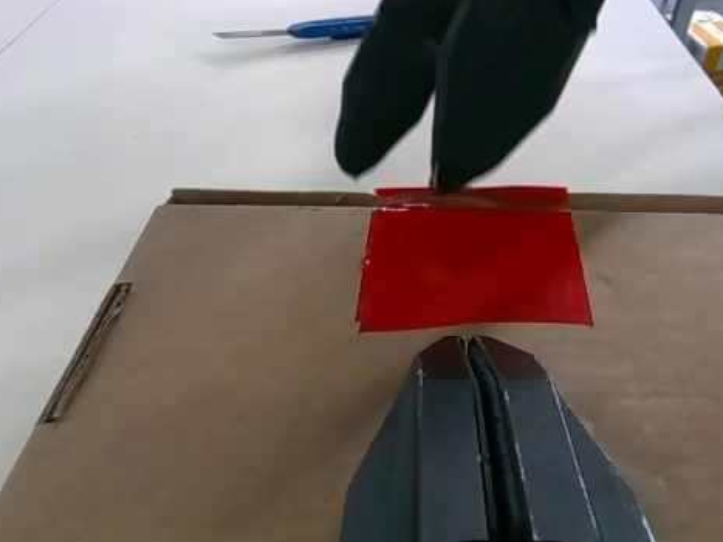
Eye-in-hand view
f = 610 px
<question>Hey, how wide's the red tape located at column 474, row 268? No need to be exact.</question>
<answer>0.04 m</answer>
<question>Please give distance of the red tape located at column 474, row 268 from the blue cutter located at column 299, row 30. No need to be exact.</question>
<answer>0.33 m</answer>
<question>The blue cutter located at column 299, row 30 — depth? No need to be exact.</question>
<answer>0.39 m</answer>
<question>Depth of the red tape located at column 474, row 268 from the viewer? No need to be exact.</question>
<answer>0.12 m</answer>
